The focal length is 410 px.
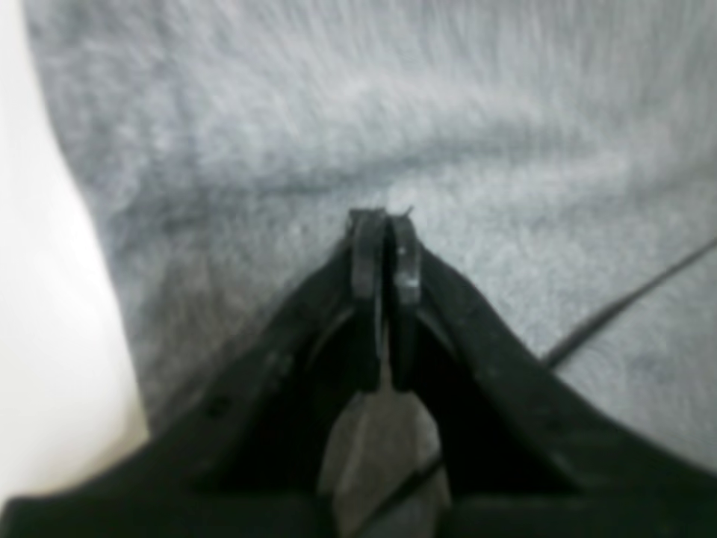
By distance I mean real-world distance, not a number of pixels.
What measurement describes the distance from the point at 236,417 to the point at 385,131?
94 mm

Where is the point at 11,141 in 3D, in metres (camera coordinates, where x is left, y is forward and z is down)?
(0.082, 0.102, -0.030)

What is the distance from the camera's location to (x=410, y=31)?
127 millimetres

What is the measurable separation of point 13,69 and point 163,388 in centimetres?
8.6

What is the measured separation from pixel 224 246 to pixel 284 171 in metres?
0.03

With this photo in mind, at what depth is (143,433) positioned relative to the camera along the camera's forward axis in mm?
117

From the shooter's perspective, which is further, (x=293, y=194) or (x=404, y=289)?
(x=293, y=194)

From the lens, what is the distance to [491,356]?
0.07m

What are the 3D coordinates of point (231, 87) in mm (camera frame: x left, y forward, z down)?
(34, 114, -49)

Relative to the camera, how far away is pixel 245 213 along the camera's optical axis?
11.9 cm

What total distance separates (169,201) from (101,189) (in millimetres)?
16

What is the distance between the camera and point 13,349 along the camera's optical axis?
4.25 inches

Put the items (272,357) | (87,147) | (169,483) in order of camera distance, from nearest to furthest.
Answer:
(169,483) < (272,357) < (87,147)

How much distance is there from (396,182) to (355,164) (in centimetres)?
1.5

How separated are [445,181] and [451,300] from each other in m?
0.06

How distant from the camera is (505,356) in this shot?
0.07 meters

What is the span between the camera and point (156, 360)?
0.383 feet

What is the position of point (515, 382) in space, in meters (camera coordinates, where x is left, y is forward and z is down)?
(-0.025, 0.062, 0.018)

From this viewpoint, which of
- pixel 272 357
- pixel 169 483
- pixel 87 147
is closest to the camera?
pixel 169 483

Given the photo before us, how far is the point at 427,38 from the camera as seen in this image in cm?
12.9

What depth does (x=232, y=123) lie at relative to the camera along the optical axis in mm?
115

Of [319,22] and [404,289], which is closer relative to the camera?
[404,289]

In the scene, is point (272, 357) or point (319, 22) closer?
point (272, 357)
